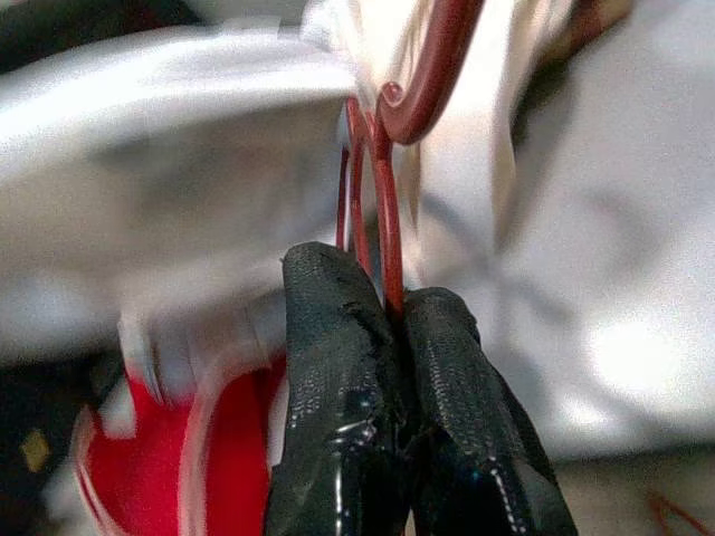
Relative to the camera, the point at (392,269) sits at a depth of 89 millimetres.
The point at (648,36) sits 210 millimetres from the camera.
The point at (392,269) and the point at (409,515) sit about 43 millimetres from each other.
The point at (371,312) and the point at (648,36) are 225 millimetres apart.
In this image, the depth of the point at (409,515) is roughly 60 millimetres.
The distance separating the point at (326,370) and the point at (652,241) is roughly 122 millimetres.
